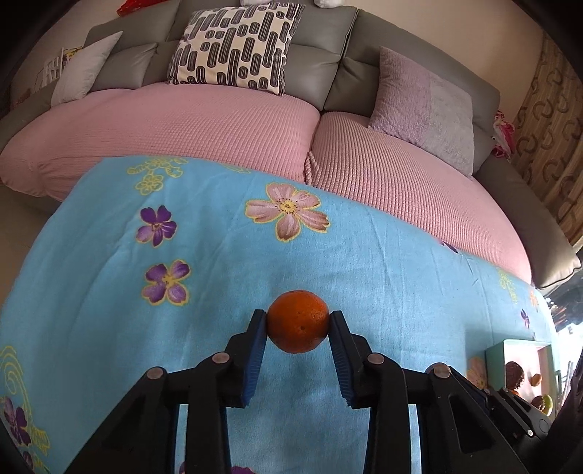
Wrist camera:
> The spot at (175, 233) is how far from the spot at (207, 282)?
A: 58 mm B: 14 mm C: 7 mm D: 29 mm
A
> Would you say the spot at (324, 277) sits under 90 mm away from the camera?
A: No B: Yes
A
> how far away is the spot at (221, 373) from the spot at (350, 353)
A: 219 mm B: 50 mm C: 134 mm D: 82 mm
B
